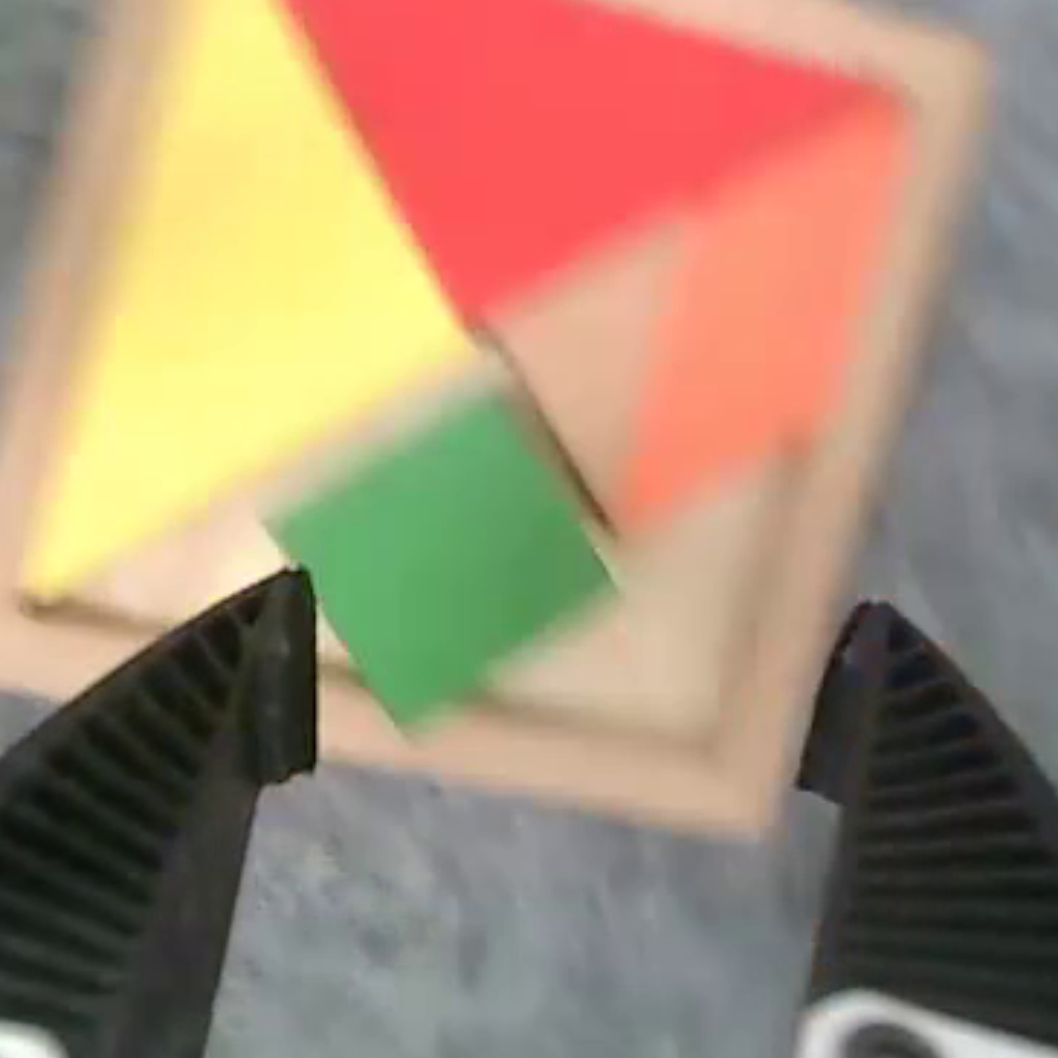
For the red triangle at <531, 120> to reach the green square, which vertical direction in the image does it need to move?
down
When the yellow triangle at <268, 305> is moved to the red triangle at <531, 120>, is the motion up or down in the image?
up
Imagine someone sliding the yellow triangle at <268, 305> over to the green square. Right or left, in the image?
right
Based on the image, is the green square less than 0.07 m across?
yep
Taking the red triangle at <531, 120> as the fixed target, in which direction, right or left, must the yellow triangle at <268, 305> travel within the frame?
right
